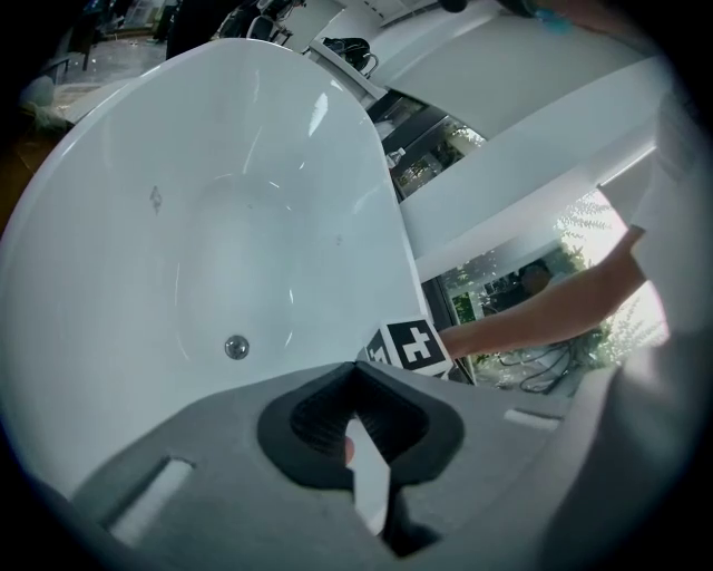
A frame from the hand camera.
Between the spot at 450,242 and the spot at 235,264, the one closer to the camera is the spot at 450,242.
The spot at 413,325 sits 18 cm from the camera.
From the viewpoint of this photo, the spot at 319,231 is 63 cm away.
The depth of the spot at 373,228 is 47 cm.
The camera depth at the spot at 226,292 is 45 cm.
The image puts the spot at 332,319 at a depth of 48 cm.
